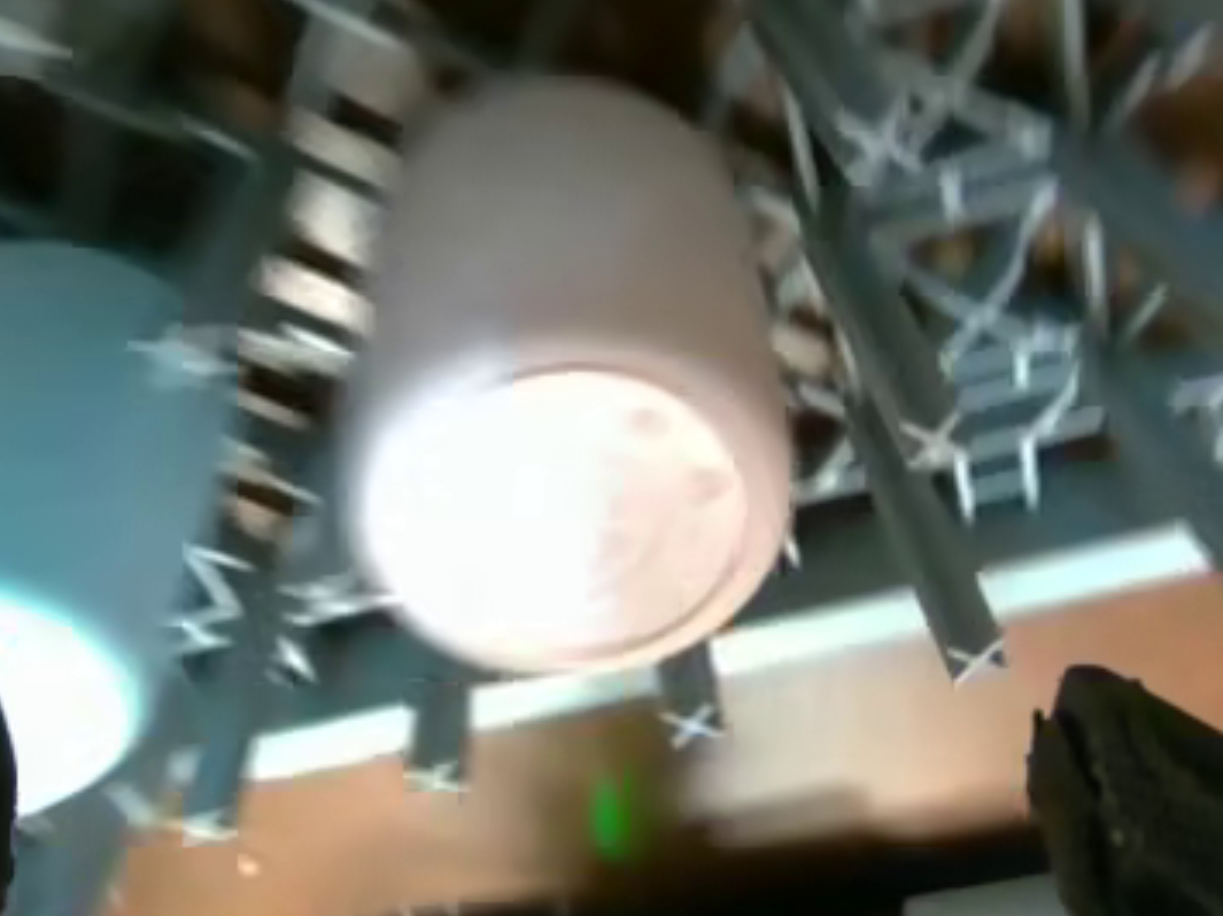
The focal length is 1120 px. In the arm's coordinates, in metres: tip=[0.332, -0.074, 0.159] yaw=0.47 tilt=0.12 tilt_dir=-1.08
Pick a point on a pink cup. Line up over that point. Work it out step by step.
Pink cup: pixel (549, 401)
Going straight down, the gripper lands at: (503, 436)
Offset right in the image ≈ 0.005 m
Offset up in the image ≈ 0.005 m
Image right, in the arm's axes = (cos(yaw), sin(yaw)) = (cos(0.47), sin(0.47)) = (0.892, 0.453)
Image up, in the arm's axes = (-sin(yaw), cos(yaw)) = (-0.453, 0.892)
Move = offset right × image right + offset up × image up = 0.005 × (0.892, 0.453) + 0.005 × (-0.453, 0.892) = (0.002, 0.007) m
New position = tip + move = (0.332, -0.074) + (0.002, 0.007) = (0.334, -0.067) m
Distance to move = √(0.002² + 0.007²) = 0.007 m
Lined up to begin with (within 0.02 m)? 0.007 < 0.02, so yes
